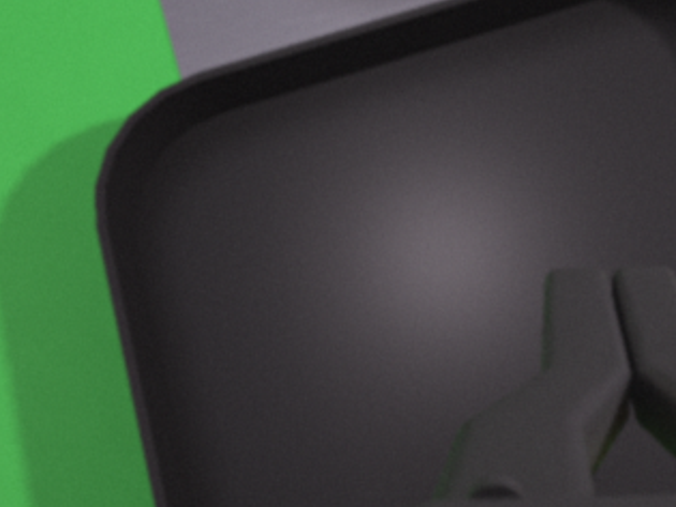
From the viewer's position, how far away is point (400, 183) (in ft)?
1.234

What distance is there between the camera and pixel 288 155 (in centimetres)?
38.6

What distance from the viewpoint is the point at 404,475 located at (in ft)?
1.144

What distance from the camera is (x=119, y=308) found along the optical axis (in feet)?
1.133

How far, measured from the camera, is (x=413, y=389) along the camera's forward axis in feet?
1.167

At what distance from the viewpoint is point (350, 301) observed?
0.367m

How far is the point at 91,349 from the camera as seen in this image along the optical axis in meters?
0.382

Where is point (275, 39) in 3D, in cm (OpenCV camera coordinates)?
(-2.7, -9.2, 40.3)

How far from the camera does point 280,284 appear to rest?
0.373 metres

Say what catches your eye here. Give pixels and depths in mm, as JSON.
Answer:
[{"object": "tray", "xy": [432, 226], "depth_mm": 370}]
